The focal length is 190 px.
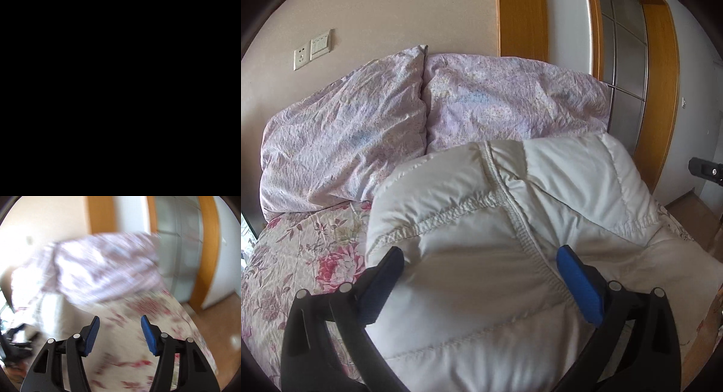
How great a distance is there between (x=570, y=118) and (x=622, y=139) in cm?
110.4

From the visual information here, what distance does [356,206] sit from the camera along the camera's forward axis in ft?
1.121

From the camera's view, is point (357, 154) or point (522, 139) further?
point (522, 139)

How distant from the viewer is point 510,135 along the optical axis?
1.222ft

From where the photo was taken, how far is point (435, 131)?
1.214 ft

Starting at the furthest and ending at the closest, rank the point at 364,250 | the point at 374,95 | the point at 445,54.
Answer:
the point at 445,54 → the point at 374,95 → the point at 364,250

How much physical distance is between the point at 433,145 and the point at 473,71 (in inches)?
7.83

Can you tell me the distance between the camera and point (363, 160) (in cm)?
31.1

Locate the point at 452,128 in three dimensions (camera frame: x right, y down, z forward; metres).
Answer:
(-0.060, -0.141, 0.365)

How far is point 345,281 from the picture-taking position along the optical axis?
20.0cm

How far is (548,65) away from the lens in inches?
14.55

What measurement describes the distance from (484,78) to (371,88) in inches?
9.99

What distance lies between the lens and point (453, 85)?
1.096 feet

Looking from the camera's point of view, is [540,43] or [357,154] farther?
[540,43]

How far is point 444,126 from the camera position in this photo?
36.9 centimetres

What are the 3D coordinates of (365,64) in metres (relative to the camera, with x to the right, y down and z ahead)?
(-0.293, -0.334, 0.309)

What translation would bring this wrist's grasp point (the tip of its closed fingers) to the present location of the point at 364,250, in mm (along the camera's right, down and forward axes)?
(-192, 54, 121)

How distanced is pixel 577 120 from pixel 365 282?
18.84 inches

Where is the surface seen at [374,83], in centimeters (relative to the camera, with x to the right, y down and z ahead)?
(-23.7, -25.2, 30.3)

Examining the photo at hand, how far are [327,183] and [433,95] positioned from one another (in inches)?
11.86

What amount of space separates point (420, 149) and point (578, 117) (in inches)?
15.08

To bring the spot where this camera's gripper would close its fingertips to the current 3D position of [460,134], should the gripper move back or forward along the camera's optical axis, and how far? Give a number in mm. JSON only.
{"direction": "forward", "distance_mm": 232}

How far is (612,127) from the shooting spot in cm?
95.8

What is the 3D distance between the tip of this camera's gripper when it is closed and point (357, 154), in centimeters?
32.8

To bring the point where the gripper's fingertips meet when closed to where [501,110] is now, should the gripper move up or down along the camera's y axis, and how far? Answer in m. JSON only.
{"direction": "up", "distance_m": 0.212}

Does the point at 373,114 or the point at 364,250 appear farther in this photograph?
the point at 373,114

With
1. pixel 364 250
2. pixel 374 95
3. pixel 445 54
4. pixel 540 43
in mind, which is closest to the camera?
pixel 364 250
